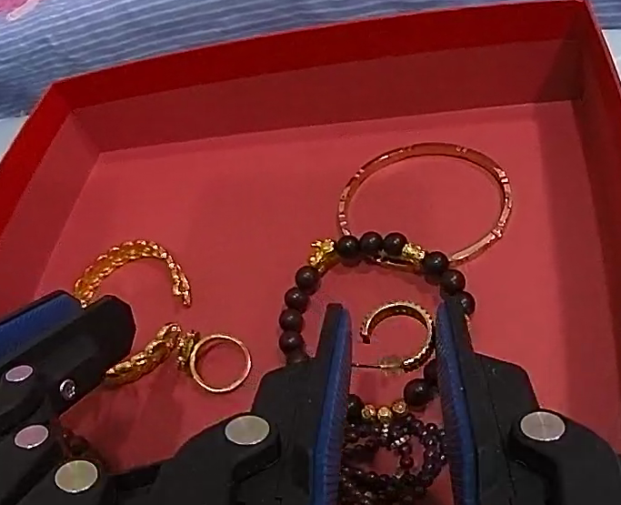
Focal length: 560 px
| point [95, 443] range from camera (mm) | 183 |
| point [329, 331] to point [300, 11] straight line (mm) | 227 |
| camera range to point [329, 331] (mm) | 112 |
